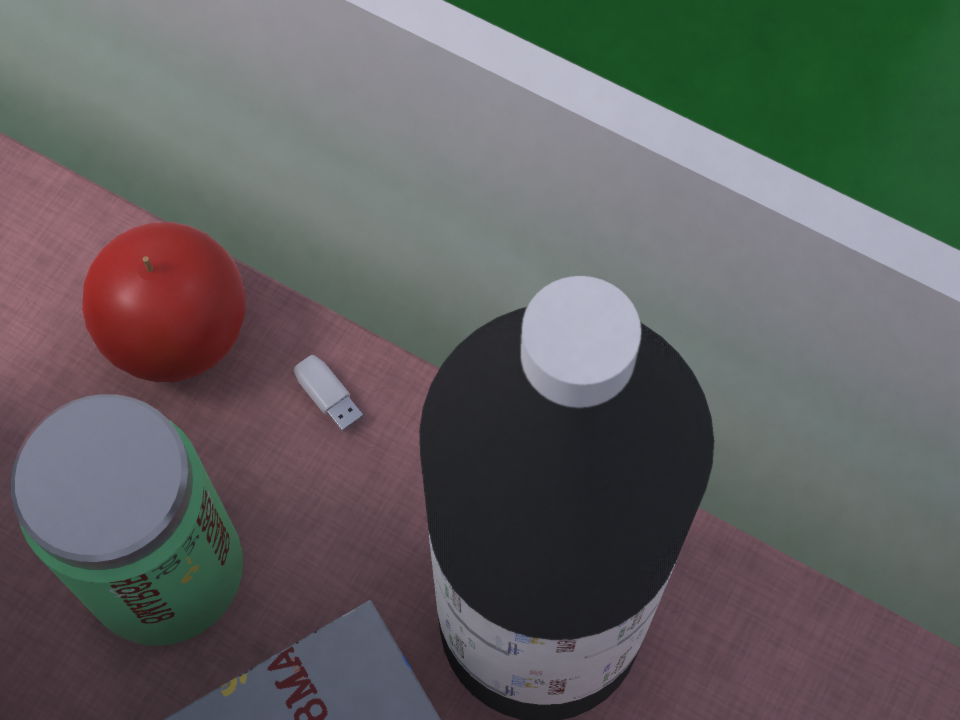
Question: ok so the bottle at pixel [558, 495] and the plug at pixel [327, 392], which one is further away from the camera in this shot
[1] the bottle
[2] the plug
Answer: 2

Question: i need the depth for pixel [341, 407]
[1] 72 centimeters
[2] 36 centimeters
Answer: 1

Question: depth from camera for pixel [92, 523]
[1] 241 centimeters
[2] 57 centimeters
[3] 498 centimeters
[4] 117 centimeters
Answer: 2

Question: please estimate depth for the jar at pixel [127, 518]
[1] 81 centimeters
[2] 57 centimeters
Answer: 2

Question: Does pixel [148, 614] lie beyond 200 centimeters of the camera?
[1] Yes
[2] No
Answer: 2

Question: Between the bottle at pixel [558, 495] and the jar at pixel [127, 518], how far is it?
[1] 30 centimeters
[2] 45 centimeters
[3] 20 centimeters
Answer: 3

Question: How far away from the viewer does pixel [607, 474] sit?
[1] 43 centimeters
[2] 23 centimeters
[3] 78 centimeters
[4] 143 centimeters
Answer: 1

